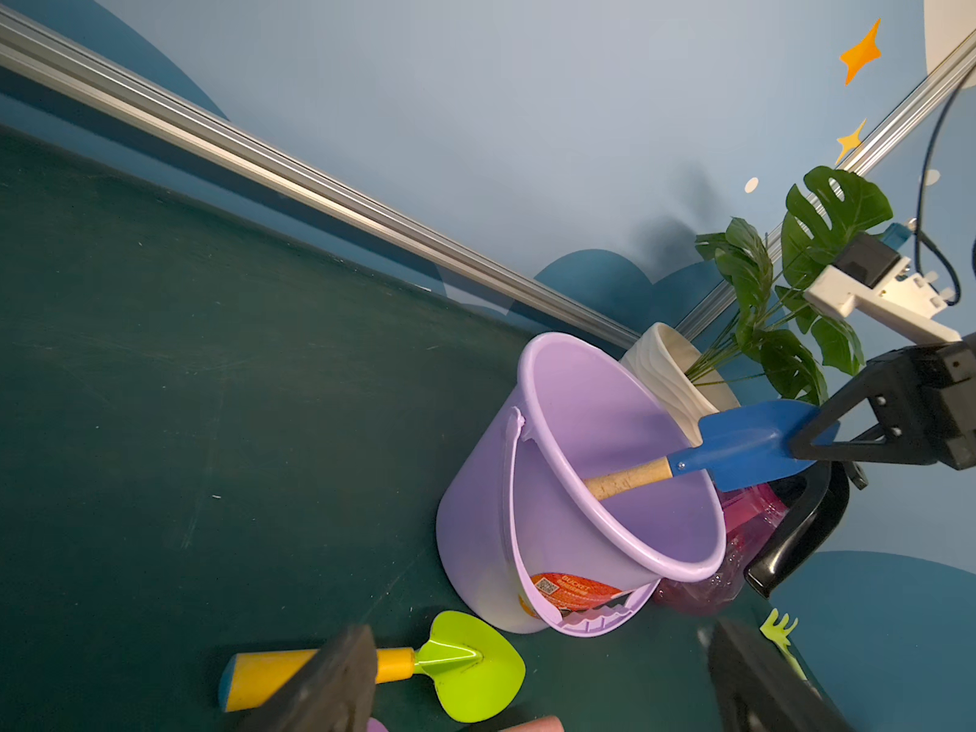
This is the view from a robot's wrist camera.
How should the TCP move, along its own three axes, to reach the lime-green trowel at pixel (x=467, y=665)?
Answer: Left: 5.3 cm, down: 19.8 cm and forward: 11.5 cm.
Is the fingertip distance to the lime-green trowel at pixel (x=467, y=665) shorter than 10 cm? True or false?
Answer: False.
